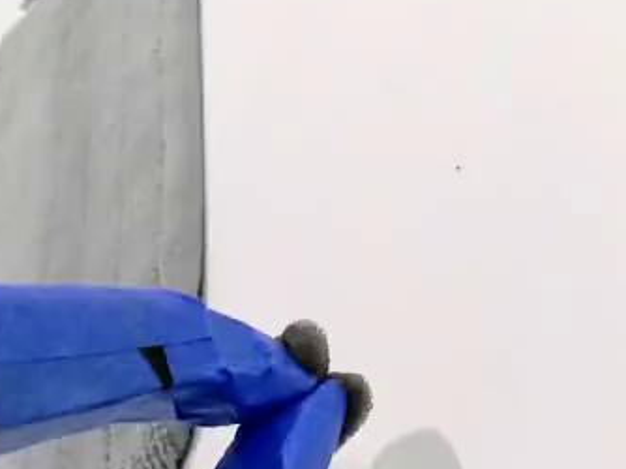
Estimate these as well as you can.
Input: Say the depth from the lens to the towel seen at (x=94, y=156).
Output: ~0.335 m.
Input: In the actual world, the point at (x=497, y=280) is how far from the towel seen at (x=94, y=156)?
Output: ~0.216 m.
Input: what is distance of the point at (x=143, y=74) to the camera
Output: ~0.324 m.
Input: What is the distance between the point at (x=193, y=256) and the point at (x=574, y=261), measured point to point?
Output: ~0.129 m.
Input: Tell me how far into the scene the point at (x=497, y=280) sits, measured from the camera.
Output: ~0.157 m.
